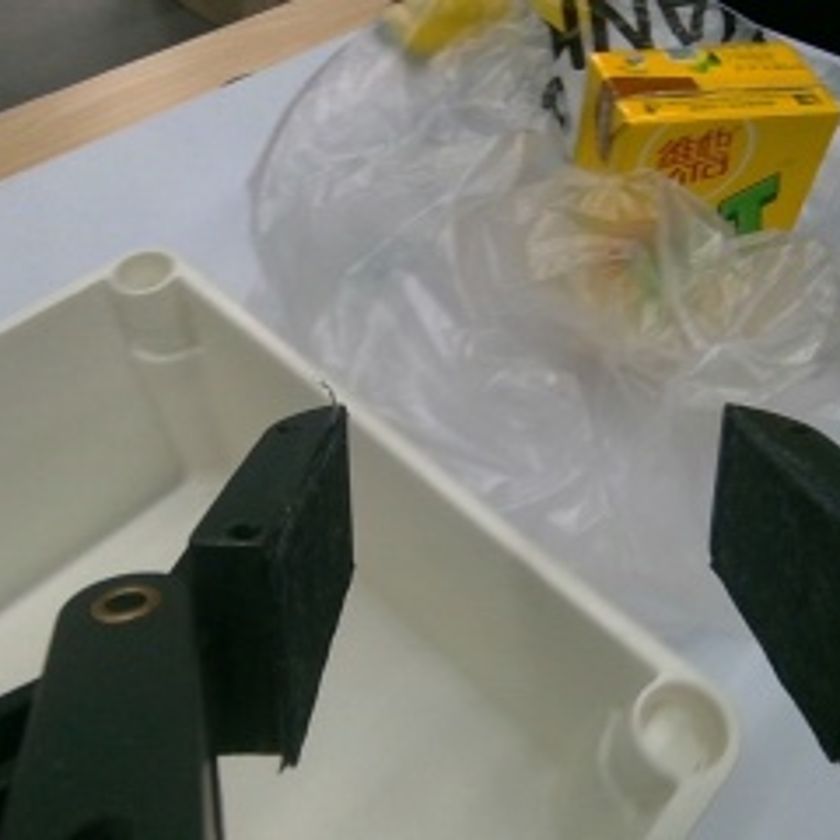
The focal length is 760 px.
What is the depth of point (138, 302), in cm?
20.2
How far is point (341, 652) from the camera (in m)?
0.217
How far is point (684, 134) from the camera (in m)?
0.207
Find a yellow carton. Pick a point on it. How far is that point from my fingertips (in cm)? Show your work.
Where the fingertips would meet: pixel (520, 470), depth ≈ 11.4 cm
Yellow carton: pixel (715, 113), depth ≈ 20.4 cm
Forward = object depth - fingertip depth = 20.4 - 11.4 = 9.0 cm
Right of the fingertips ≈ 6.1 cm
Down from the fingertips ≈ -9.0 cm
Total distance = sqrt(forward^2 + right^2 + down^2) = sqrt(9.0^2 + 6.1^2 + (-9.0)^2) = 14.1 cm
